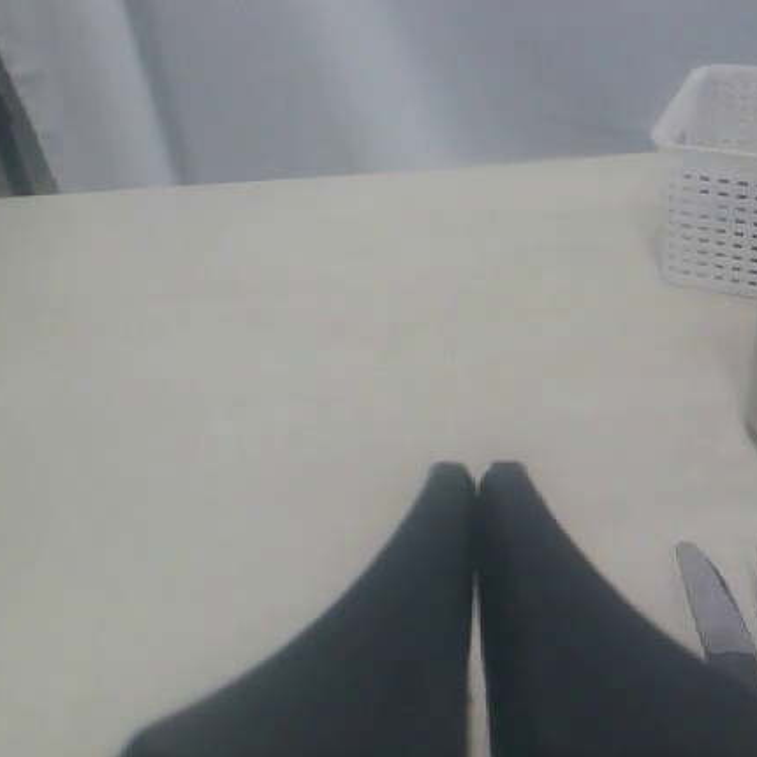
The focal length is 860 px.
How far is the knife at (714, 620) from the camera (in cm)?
32.9
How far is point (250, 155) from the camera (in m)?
0.808
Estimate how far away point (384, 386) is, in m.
0.456
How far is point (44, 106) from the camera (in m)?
0.760
